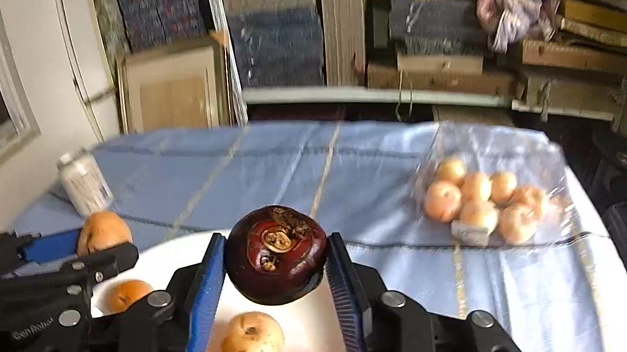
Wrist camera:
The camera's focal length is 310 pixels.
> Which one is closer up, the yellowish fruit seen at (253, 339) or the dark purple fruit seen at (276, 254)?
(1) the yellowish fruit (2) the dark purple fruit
(2)
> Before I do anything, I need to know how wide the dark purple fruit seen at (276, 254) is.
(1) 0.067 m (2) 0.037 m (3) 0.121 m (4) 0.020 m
(2)
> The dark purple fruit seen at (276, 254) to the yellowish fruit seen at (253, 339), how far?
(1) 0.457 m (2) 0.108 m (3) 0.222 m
(2)
